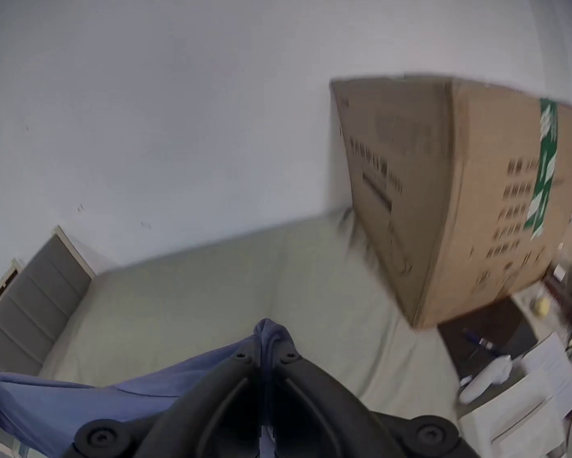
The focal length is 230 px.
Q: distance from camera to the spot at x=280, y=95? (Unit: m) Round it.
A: Approximately 0.73 meters
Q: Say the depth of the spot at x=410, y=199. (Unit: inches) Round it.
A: Approximately 16 inches
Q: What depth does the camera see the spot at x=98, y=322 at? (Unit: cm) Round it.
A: Approximately 71 centimeters
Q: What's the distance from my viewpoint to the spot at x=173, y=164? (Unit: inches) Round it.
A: Approximately 32 inches
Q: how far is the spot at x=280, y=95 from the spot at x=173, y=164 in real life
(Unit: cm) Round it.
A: Approximately 49 centimeters
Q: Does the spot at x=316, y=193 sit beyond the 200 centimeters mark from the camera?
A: Nope
